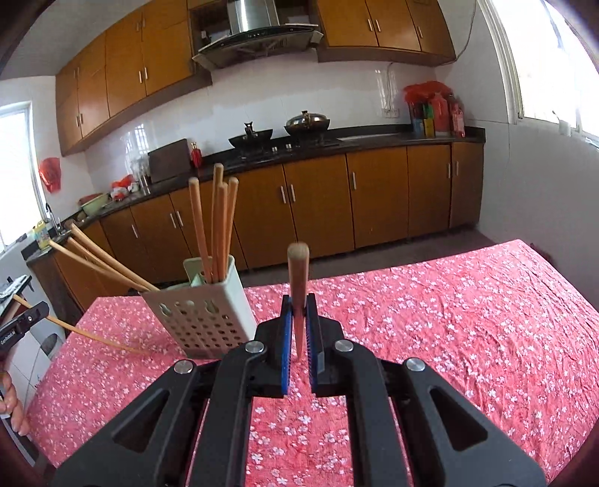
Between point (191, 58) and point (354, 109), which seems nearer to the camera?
point (191, 58)

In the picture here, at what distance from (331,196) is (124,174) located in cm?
200.7

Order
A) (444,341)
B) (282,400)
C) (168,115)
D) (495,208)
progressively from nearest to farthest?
(282,400) < (444,341) < (495,208) < (168,115)

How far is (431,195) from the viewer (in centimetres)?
142.9

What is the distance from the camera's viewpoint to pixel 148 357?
12.14 inches

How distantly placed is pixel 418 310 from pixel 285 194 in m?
1.167

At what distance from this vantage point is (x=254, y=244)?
1533 mm

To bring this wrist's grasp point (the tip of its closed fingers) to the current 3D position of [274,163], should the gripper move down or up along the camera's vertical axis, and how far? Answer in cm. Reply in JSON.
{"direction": "up", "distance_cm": 50.1}

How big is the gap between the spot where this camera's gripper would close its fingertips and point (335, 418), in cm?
18.4

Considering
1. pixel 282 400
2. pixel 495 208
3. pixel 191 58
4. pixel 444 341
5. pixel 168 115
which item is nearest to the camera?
pixel 282 400

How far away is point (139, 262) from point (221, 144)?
1.178 meters

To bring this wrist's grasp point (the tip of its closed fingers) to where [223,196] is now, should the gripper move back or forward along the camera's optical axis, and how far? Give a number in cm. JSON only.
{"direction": "forward", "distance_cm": 3.5}

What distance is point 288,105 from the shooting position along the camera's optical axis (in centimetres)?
161.9

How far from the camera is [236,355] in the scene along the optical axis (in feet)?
0.240

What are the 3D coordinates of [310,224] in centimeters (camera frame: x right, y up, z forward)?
(7.0, 12.2, 148.9)

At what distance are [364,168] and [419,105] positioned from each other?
949 millimetres

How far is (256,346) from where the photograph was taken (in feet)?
0.259

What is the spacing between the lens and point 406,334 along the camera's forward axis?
293 millimetres

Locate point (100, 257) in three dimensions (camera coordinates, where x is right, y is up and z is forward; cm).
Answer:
(-21.5, -1.5, 18.2)

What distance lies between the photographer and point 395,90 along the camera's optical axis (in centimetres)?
157.5

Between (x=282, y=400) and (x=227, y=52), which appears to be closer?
(x=282, y=400)

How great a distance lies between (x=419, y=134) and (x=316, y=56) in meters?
1.056

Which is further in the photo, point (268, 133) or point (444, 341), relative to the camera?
point (268, 133)

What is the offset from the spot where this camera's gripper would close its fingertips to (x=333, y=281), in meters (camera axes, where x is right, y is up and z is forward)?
(0.064, -0.036, 0.305)

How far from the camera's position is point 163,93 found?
1.241m

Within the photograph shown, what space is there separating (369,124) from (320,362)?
203.6cm

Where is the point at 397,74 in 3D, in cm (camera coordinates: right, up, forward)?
(86.7, 148.9, 150.2)
